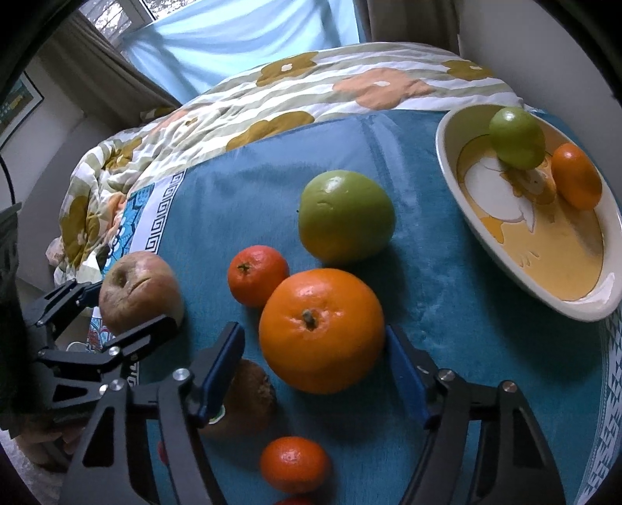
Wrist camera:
From the green fruit at <346, 216>, the spot where the cloth at <435, 281> is lies, in the camera's frame, 5.6 cm right, 3.3 cm down and 1.5 cm forward.
Moving the apple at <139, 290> over to the green fruit at <346, 216> requires a horizontal shift in the frame to the right.
